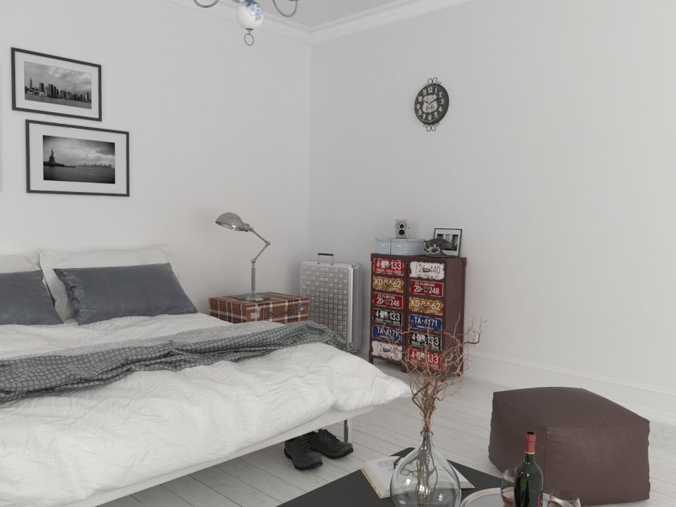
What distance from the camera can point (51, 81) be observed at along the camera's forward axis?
4002 millimetres

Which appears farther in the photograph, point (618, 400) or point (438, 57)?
point (438, 57)

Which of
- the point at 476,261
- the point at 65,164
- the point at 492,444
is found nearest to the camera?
the point at 492,444

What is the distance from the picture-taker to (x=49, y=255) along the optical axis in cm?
395

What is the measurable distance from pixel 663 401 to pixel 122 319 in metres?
3.42

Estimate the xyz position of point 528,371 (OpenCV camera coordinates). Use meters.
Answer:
(1.38, 0.86, 4.23)

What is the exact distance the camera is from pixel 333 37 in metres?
5.46

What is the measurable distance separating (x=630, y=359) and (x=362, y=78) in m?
3.17

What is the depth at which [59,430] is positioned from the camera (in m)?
1.97

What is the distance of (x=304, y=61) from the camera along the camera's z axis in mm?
5651

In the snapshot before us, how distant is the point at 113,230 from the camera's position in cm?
438

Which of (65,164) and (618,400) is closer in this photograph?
(618,400)

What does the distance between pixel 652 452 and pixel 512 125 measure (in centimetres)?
233

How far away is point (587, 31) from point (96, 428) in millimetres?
3726

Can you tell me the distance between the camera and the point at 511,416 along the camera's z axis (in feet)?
8.87

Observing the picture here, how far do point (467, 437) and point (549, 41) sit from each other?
2712mm

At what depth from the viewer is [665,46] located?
3554 mm

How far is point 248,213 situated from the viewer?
5275mm

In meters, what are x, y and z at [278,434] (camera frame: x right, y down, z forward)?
(-0.26, 0.78, 2.52)

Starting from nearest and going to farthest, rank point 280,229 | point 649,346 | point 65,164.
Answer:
point 649,346
point 65,164
point 280,229

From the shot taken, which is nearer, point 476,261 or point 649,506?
point 649,506

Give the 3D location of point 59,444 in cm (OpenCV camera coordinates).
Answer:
(-93, 64, 195)

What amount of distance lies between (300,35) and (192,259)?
2385 mm
